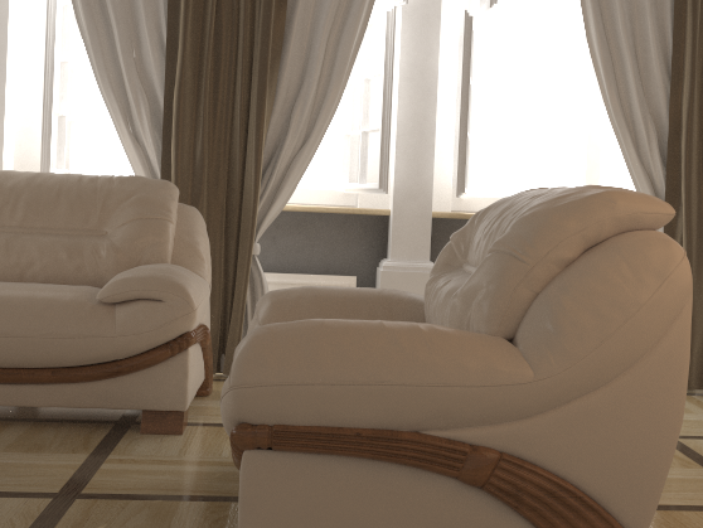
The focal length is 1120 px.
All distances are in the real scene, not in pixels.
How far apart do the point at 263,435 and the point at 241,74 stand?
9.99 feet

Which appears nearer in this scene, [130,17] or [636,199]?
[636,199]

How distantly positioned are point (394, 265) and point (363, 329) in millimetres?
3175

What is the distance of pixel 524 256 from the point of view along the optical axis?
2.53m

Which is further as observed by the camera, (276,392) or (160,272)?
(160,272)

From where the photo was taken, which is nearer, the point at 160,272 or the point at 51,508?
the point at 51,508

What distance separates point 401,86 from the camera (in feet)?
18.4

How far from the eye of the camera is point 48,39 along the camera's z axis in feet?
17.4

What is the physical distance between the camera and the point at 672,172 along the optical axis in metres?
5.26

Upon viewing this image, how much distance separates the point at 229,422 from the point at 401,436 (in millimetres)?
368

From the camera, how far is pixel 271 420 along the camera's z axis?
2.37 m

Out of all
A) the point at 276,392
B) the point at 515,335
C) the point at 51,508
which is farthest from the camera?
the point at 51,508

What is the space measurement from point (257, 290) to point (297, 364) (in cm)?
290

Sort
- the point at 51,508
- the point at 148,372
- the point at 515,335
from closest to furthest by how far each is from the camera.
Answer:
the point at 515,335
the point at 51,508
the point at 148,372

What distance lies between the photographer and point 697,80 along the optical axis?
5.21 meters

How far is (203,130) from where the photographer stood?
16.7 feet

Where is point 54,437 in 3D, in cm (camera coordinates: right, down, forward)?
(-99, 58, 381)

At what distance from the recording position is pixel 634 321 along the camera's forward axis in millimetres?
2411

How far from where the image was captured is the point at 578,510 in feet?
7.85

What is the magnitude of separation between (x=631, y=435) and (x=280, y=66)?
321 centimetres

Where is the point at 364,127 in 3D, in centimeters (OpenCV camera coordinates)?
(7, -70, 573)

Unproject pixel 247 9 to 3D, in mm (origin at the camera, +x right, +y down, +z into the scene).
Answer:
(-476, -1168, 5120)

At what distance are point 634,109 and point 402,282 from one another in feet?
4.66
